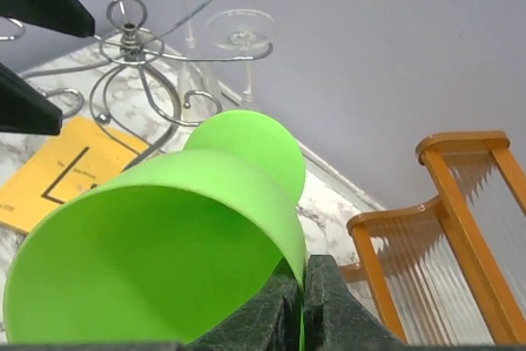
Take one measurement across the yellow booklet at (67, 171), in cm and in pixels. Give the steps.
Physical size ≈ 19.8 cm
Endpoints: (10, 228), (105, 135)
Size in the image = √((105 − 10)² + (228 − 135)²) = 133 px
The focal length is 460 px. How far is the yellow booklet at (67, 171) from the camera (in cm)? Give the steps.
Distance = focal length × physical size / size in the image = 460 × 19.8 / 133 = 68.5 cm
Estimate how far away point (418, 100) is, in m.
0.650
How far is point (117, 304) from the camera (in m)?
0.153
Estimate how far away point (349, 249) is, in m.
0.735
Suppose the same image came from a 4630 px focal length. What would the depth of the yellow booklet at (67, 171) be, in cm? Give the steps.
Distance = focal length × physical size / size in the image = 4630 × 19.8 / 133 = 689.3 cm
